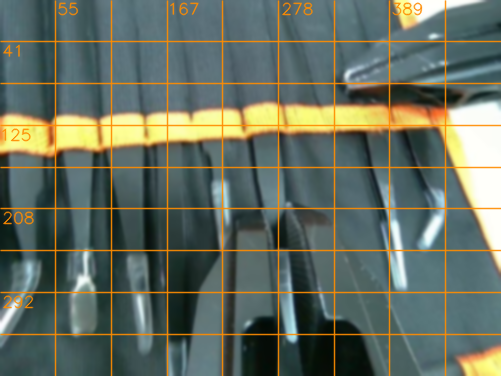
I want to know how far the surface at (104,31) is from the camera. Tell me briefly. Roughly 11.0cm.
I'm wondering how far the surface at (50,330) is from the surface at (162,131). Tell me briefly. roughly 6.4cm
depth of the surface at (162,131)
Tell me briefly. 10.2cm or so.
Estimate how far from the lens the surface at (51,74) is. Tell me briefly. Maybe 10.2cm.
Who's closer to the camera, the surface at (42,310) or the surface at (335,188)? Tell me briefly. Looks like the surface at (42,310).
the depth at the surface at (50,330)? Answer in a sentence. That's 8.6cm.
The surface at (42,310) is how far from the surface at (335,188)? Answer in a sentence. I'd say 9.6cm.
